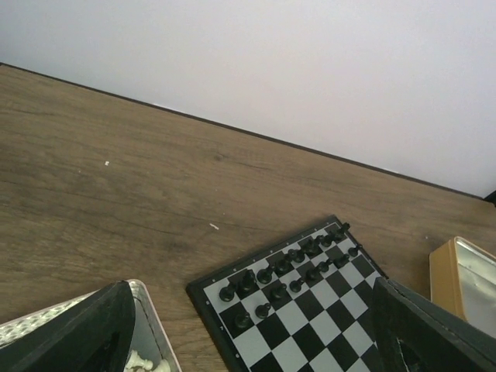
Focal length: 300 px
Robot self-check: advance 0.4 m in gripper direction; still short of the board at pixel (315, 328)?
1: Yes 2: No

2

How far apart are the jaw tips and the pawn at pixel (262, 309)? A rough figure will do.

0.02 m

In the image from the wrist camera, what shift lines the gripper up on the board?
1: right: 0.08 m, then up: 0.24 m 2: left: 0.08 m, then up: 0.24 m 3: left: 0.08 m, then down: 0.24 m 4: right: 0.08 m, then down: 0.24 m

4

